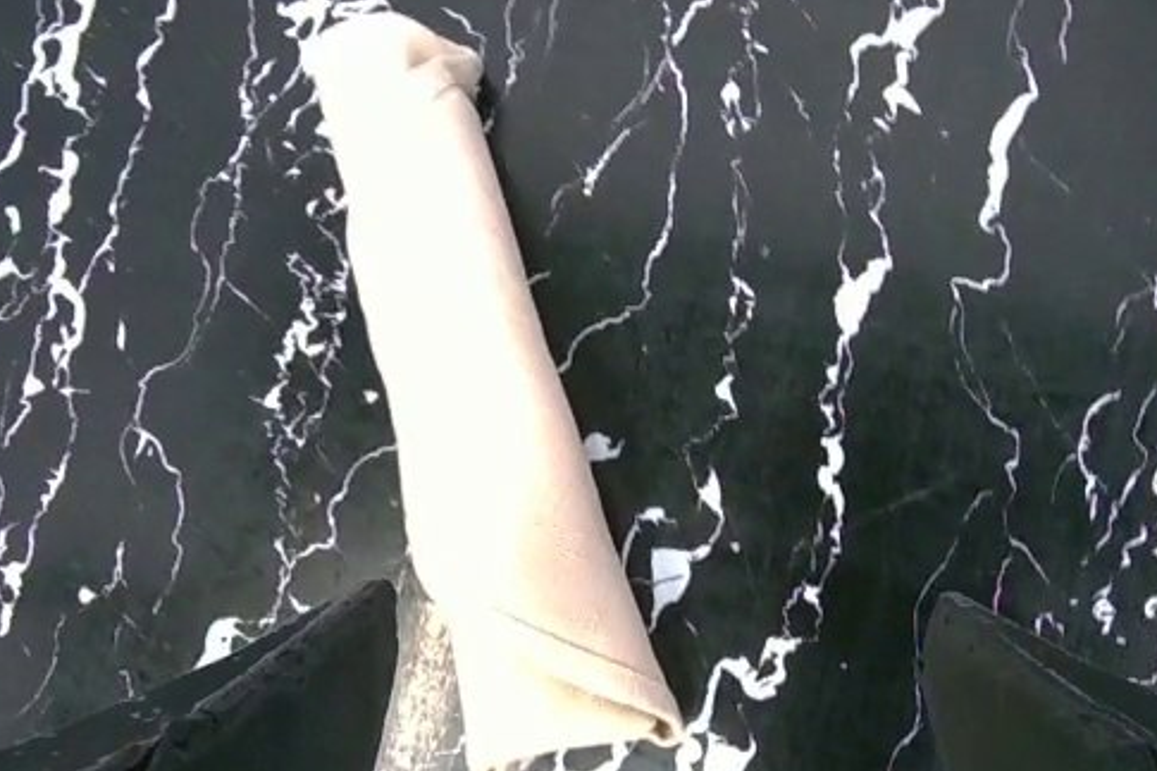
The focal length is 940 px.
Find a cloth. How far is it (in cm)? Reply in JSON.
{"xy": [514, 554], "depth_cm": 26.9}
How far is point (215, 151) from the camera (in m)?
0.346
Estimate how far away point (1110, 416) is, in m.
0.291
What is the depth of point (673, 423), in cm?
31.0
